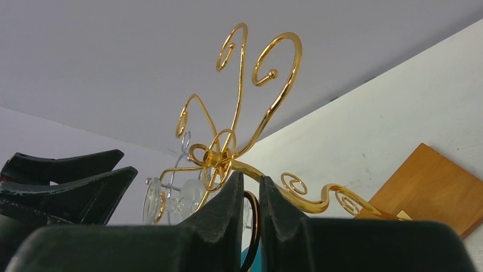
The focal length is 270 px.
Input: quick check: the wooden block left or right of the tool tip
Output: Right.
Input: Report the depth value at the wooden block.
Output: 14.3 inches.
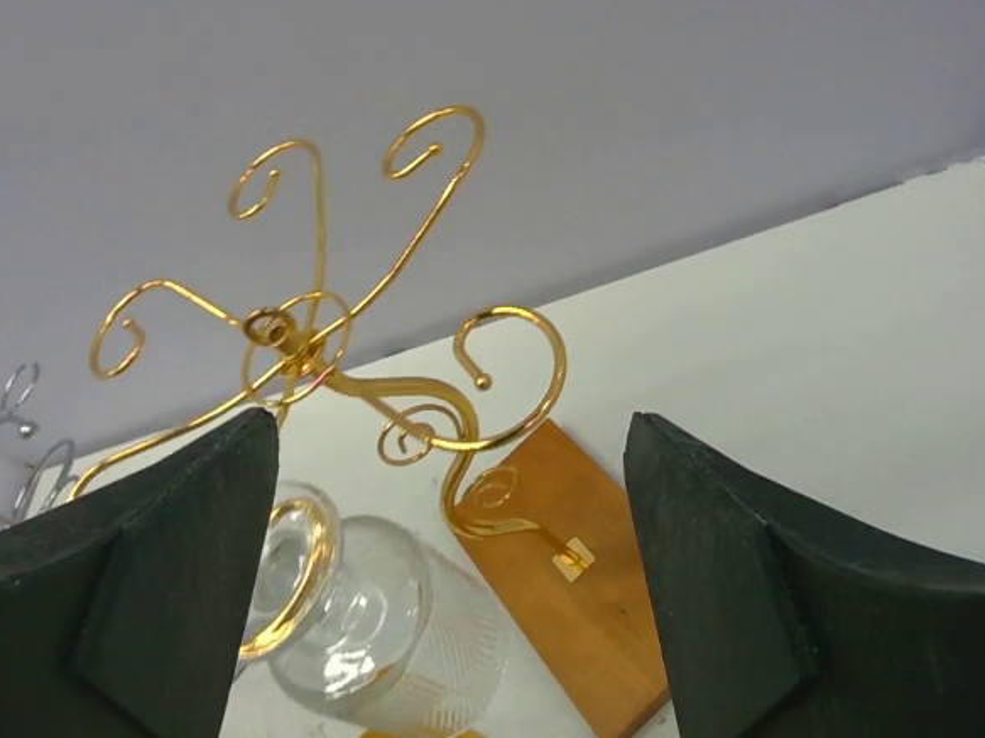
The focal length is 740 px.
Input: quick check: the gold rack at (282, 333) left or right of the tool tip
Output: Left.
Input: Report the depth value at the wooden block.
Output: 19.4 inches.
